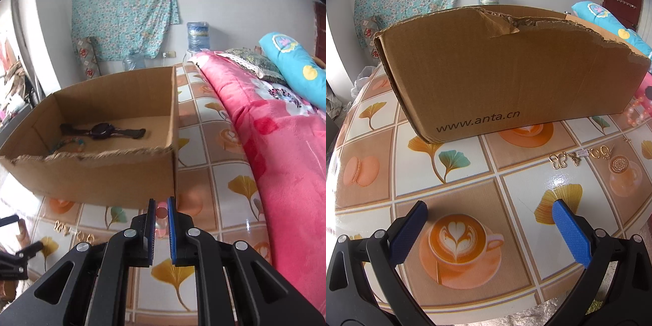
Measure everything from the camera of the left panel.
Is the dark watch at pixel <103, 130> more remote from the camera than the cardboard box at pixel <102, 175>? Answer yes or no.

Yes.

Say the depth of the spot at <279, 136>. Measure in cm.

Approx. 20.4 centimetres.

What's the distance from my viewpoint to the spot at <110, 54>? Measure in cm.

Approx. 151.8 centimetres.

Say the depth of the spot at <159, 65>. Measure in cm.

Approx. 169.5 centimetres.

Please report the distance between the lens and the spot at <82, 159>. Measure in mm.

Approx. 118 millimetres.

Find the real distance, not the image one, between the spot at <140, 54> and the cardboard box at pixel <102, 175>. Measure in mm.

Approx. 1931 millimetres.

